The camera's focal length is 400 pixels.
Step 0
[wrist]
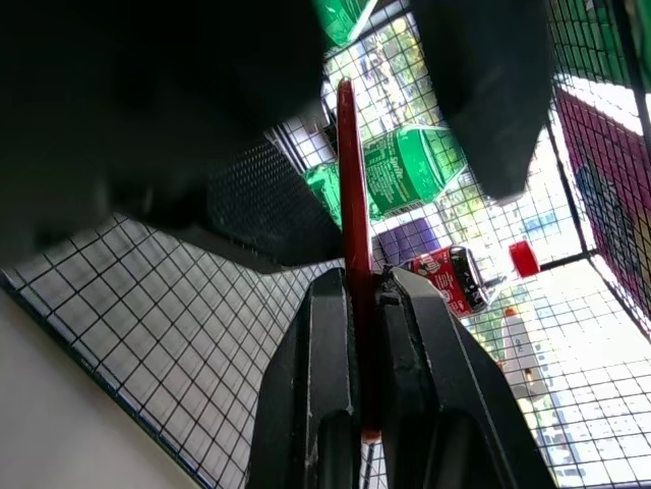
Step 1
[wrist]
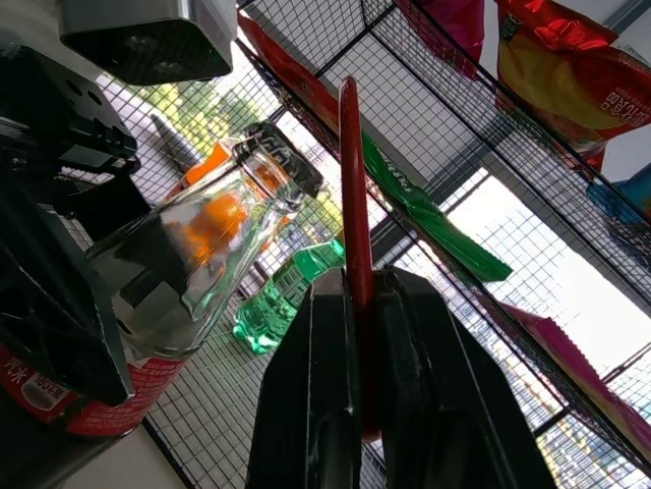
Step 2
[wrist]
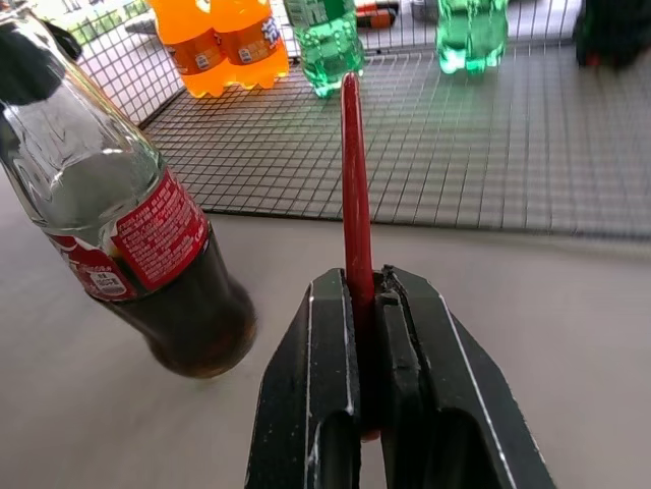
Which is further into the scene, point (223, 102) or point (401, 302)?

point (223, 102)

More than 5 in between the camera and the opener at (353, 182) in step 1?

Nope

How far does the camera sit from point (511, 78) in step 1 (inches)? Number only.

12.7

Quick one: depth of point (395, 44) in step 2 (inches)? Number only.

16.6

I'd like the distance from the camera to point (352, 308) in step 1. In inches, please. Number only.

3.1

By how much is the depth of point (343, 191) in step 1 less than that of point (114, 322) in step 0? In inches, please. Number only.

2.9

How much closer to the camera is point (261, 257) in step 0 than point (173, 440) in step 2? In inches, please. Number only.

3.8

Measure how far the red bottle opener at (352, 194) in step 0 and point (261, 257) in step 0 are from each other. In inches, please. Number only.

1.0

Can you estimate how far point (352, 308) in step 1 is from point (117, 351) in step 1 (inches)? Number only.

2.3

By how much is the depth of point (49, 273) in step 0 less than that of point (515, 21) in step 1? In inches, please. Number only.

5.7

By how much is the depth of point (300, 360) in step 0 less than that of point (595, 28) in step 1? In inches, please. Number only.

8.4

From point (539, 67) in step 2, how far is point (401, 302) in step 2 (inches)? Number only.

13.5

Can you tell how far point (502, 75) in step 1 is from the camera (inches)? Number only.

12.9

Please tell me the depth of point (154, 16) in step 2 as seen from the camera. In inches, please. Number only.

14.9

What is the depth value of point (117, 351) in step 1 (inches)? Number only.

3.7

